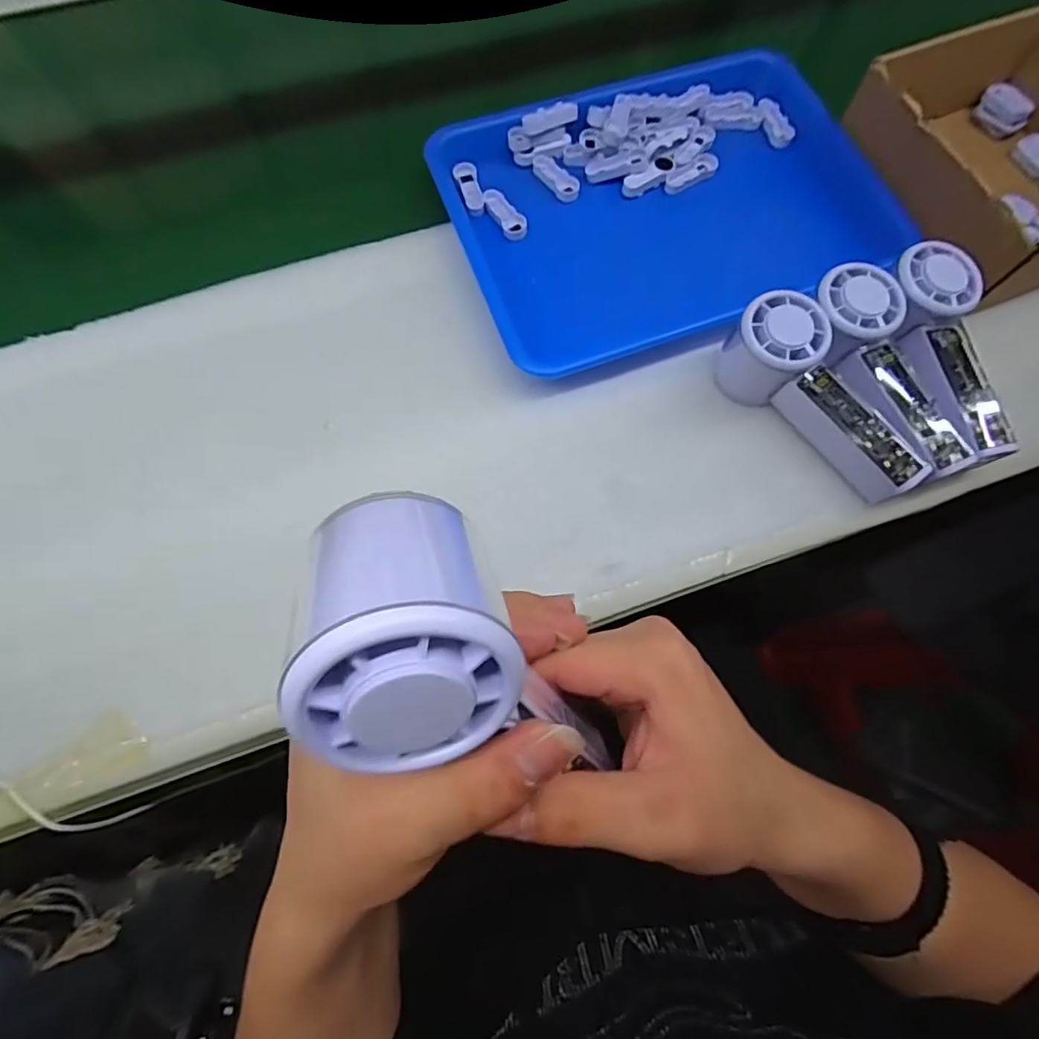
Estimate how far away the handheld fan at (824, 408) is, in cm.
36.1
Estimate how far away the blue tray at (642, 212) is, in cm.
43.3
